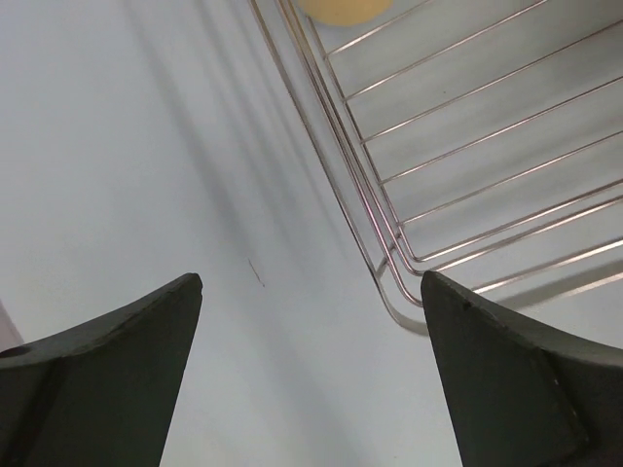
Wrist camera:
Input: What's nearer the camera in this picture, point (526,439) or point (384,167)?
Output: point (526,439)
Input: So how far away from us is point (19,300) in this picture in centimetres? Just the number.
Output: 34.8
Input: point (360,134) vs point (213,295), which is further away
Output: point (213,295)
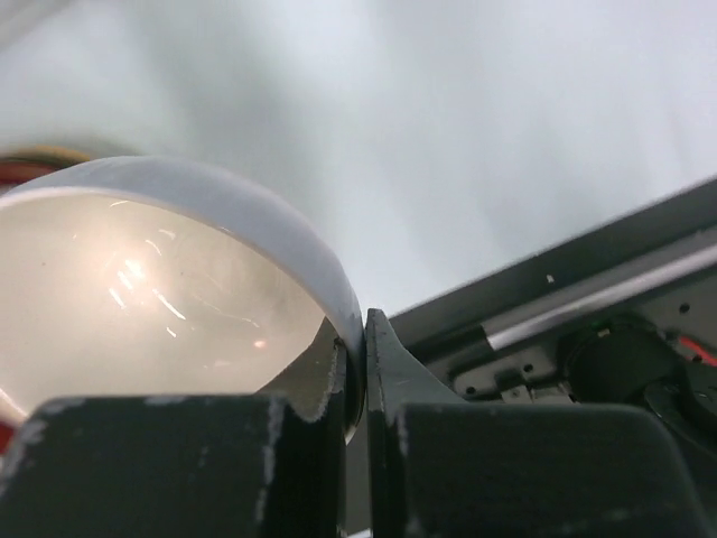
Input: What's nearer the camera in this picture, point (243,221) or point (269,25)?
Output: point (243,221)
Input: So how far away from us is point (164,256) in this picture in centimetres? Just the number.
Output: 14.6
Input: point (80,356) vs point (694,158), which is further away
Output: point (694,158)
